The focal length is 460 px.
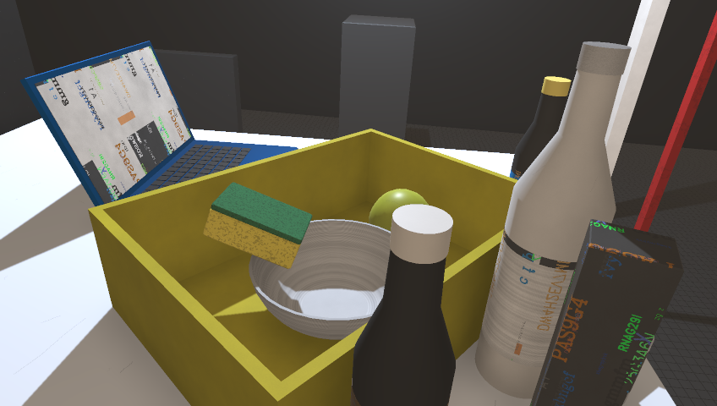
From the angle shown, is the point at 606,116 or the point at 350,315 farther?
the point at 350,315

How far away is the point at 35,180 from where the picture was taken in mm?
751

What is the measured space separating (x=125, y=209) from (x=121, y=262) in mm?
68

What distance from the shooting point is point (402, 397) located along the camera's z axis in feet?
0.797

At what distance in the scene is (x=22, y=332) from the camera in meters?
0.454

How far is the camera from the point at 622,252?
26.4 centimetres

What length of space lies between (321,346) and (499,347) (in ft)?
0.555

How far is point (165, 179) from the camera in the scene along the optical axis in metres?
0.749

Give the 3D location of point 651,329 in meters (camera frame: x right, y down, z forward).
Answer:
(0.174, 0.075, 0.272)

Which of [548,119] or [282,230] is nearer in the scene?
[282,230]

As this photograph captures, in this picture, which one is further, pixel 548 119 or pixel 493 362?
pixel 548 119

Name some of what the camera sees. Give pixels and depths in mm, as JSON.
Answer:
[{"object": "bottle", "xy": [408, 319], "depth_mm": 236}, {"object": "laptop", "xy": [128, 126], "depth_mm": 728}, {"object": "sponge", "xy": [257, 224], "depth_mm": 452}, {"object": "bowl", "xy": [327, 278], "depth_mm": 542}]

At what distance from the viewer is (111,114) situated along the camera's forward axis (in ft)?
2.272

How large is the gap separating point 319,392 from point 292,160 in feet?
1.173

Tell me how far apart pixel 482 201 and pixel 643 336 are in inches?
12.65

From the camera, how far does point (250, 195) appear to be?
0.492 meters

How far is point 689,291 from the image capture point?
2053mm

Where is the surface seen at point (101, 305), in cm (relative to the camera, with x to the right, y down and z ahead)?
(-27.9, 11.1, 49.5)
